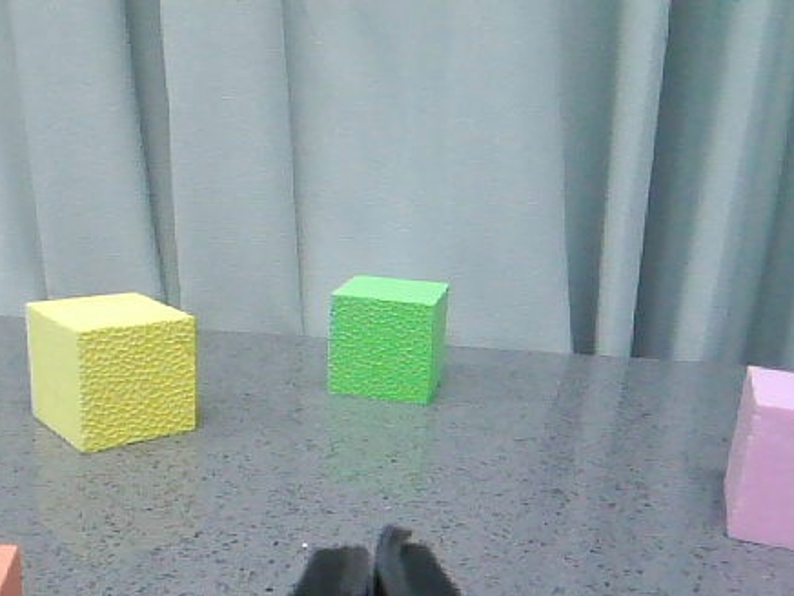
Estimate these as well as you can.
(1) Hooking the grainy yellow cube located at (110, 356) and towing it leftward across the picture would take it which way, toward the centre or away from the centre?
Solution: Away from the centre.
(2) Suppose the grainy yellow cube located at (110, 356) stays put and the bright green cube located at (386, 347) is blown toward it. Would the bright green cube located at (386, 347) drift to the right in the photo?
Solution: No.
